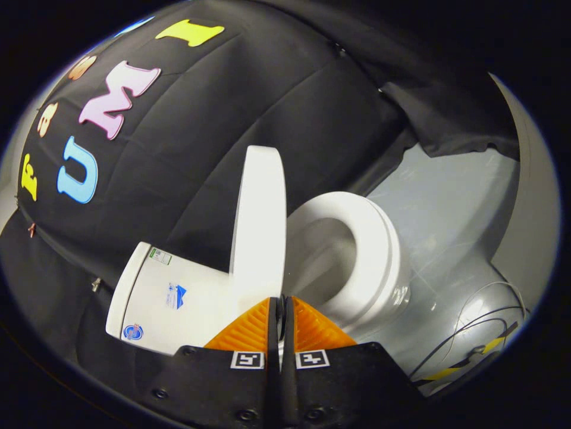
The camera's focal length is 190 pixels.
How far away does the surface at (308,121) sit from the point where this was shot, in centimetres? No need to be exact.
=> 70 cm.
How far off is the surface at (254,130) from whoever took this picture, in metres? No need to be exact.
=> 0.67 m.
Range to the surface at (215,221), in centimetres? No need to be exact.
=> 83 cm.
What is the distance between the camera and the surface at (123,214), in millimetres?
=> 683 mm.
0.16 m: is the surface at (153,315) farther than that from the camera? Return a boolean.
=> True
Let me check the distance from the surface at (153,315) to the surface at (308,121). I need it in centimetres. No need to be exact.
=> 89 cm.
